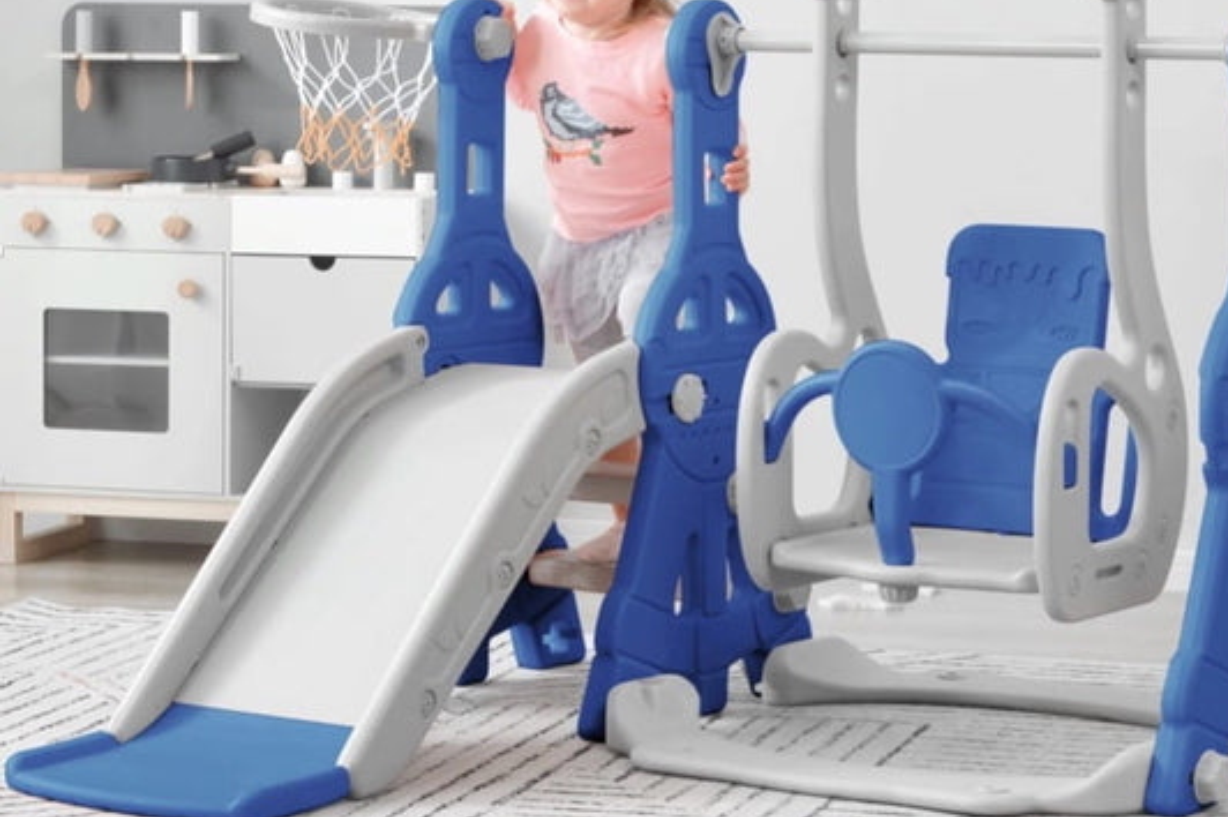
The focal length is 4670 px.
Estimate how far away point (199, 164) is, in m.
7.83
